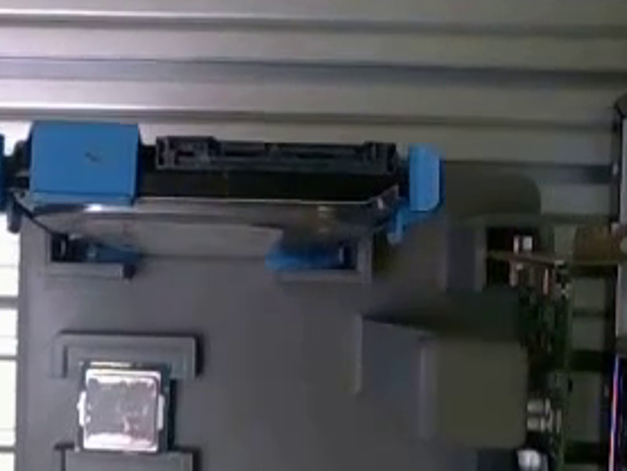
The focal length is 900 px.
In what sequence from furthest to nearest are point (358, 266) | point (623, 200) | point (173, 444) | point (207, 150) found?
point (623, 200), point (173, 444), point (358, 266), point (207, 150)

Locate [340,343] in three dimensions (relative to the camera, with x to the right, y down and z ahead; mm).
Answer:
(11, 45, 375)

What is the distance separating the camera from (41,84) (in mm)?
372

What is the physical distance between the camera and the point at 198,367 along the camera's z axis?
0.366 metres

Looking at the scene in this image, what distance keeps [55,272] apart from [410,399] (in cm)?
14.6

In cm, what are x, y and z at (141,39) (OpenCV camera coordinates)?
(-7.3, -8.3, 37.9)

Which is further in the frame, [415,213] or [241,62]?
[241,62]

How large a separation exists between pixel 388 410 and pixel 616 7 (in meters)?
0.196

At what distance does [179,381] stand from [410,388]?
0.140 meters

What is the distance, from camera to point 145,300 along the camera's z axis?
0.364 m

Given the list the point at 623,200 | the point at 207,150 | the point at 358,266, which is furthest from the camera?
the point at 623,200

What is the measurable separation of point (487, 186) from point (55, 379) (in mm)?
198

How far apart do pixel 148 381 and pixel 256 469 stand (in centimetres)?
6.0

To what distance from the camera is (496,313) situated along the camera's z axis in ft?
1.260

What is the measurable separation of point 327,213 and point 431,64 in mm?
179

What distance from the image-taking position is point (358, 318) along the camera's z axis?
376 millimetres

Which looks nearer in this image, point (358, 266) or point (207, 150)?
point (207, 150)

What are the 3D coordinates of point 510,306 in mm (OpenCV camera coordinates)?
(81, 30, 385)

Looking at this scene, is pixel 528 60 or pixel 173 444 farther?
pixel 528 60

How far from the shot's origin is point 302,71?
15.22 inches

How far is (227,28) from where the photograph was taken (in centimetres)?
38.4

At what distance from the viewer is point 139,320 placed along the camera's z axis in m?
0.364

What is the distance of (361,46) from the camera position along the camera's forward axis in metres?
0.390
